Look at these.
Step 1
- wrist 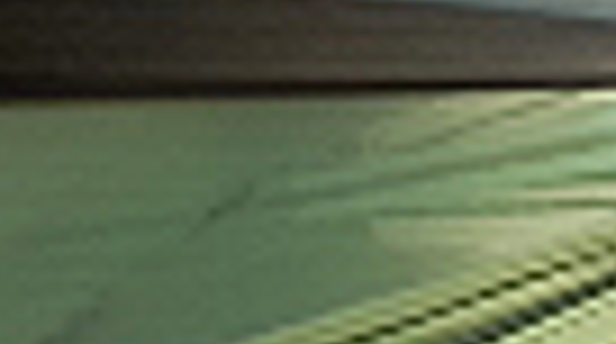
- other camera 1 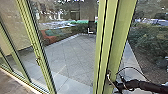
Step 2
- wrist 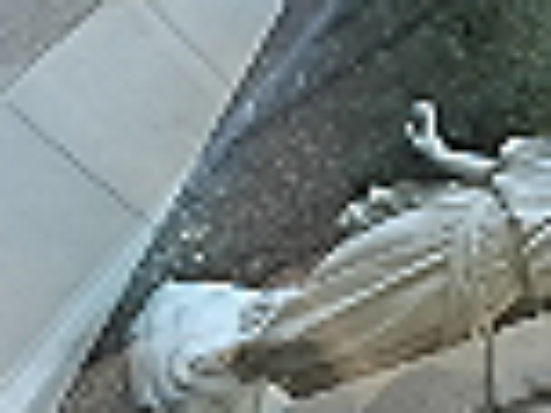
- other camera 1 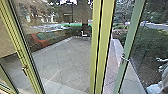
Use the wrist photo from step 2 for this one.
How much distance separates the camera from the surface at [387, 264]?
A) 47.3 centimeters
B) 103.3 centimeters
B

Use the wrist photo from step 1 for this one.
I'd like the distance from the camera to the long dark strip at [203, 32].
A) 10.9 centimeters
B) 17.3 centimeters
B

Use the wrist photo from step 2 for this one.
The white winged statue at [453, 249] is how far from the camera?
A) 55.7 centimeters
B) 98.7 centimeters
B

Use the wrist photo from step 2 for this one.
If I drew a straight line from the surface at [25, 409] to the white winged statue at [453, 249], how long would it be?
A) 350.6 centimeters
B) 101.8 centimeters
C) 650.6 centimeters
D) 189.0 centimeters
B

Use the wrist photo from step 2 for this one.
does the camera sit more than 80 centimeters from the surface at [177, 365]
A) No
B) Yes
B

